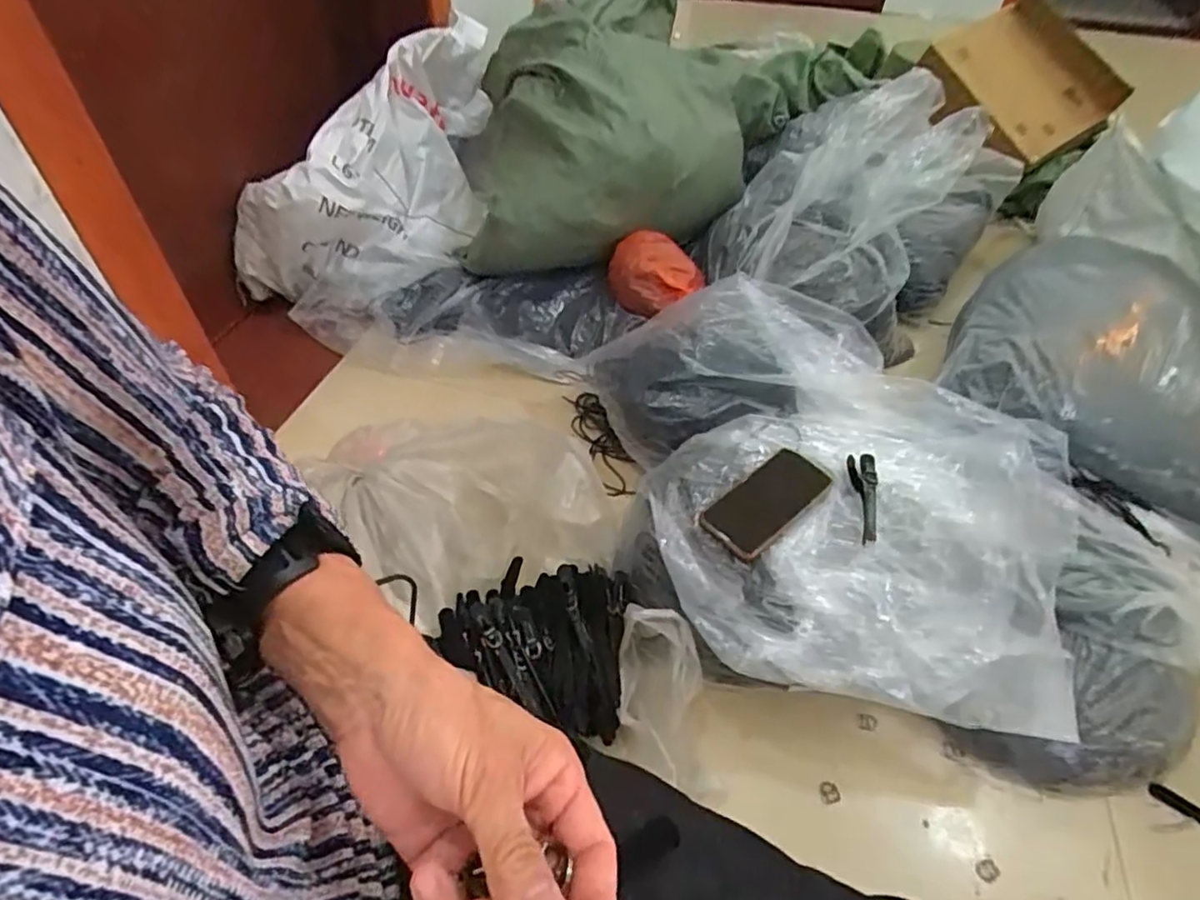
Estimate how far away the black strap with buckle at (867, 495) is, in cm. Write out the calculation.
Opposite edges: (859, 456), (874, 542)
True size parallel to the image plane ≈ 10.6 cm
Size in the image = sqrt((874 - 859)^2 + (542 - 456)^2) = 87 px
Focal length ≈ 640 px
Depth = focal length * true size / size in the image = 640 * 10.6 / 87 = 78.0 cm
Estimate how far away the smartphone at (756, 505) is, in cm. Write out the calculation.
Opposite edges: (721, 543), (809, 460)
True size parallel to the image plane ≈ 14.1 cm
Size in the image = sqrt((809 - 721)^2 + (543 - 460)^2) = 121 px
Depth = focal length * true size / size in the image = 640 * 14.1 / 121 = 74.6 cm
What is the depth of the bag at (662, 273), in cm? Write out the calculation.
Opposite edges: (614, 296), (687, 254)
True size parallel to the image plane ≈ 14.6 cm
Size in the image = sqrt((687 - 614)^2 + (296 - 254)^2) = 84 px
Depth = focal length * true size / size in the image = 640 * 14.6 / 84 = 111.2 cm
